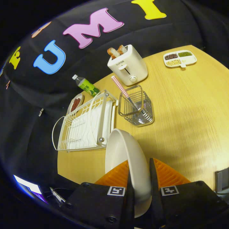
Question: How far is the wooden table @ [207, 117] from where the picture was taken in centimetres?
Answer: Close to 18.6 cm.

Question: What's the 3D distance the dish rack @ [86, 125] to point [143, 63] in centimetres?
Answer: Just about 45.1 cm.

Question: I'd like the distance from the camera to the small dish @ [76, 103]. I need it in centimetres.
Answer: It's roughly 77.8 cm from the lens.

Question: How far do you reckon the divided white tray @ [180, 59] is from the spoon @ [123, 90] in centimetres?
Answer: Just about 33.0 cm.

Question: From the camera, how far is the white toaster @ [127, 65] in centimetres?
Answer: Approximately 36.4 cm.

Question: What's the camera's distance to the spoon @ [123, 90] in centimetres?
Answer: Close to 30.7 cm.

